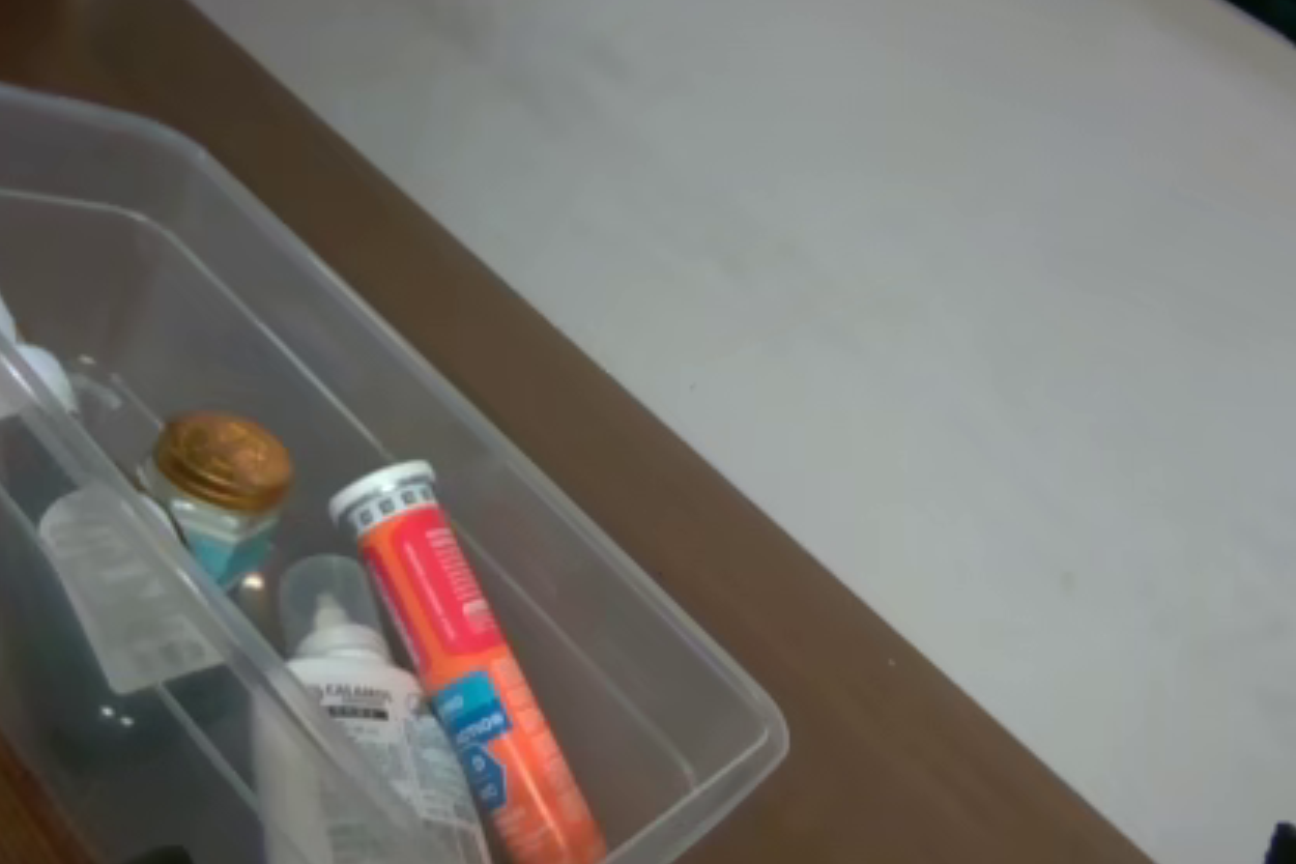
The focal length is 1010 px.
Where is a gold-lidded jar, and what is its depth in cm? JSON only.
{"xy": [219, 461], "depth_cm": 31.6}
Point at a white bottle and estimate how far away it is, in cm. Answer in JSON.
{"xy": [365, 688], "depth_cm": 29.7}
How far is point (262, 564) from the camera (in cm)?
33.7
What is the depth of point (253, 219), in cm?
36.0
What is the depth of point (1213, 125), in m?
0.536
